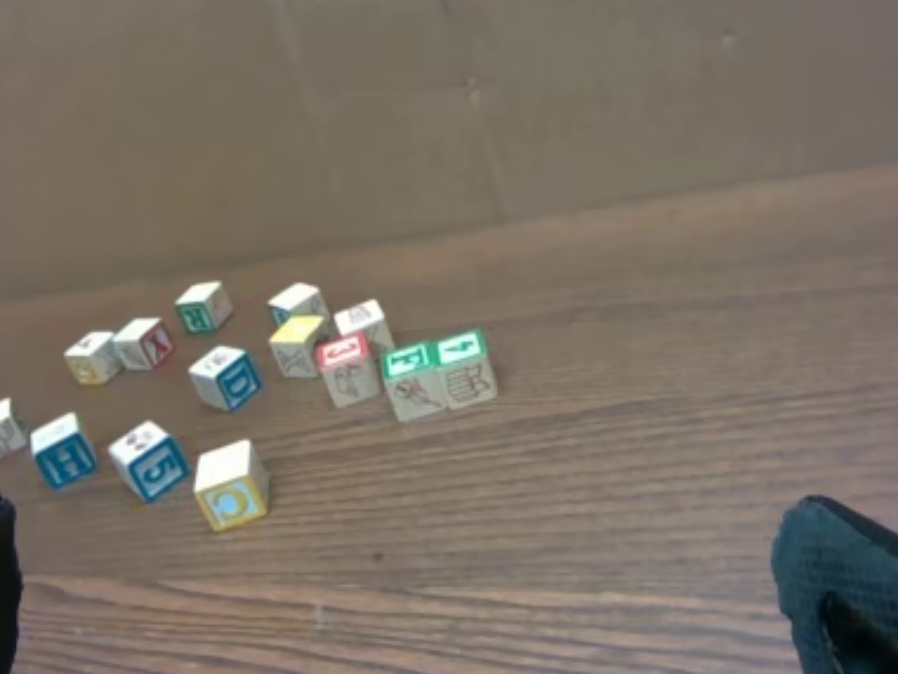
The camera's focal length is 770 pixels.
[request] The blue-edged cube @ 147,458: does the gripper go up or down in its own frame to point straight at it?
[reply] You'd move down.
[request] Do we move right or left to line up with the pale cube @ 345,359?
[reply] left
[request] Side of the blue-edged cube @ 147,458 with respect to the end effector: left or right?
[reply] Hmm, left.
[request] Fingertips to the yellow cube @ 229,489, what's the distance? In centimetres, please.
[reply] Around 32.5 cm to the yellow cube @ 229,489.
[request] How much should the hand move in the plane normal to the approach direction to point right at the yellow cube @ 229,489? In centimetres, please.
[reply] You'd move 9.7 cm to the left and 20.2 cm down.
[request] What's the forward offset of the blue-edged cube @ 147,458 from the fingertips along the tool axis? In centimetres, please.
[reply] I'd say 27.9 cm.
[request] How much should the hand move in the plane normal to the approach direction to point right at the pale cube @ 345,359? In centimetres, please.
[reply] The in-plane displacement from the gripper axis to the pale cube @ 345,359 amounts to 4.5 cm to the left and 18.0 cm down.
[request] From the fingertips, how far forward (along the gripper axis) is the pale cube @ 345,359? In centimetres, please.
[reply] The pale cube @ 345,359 is 32.4 cm ahead.
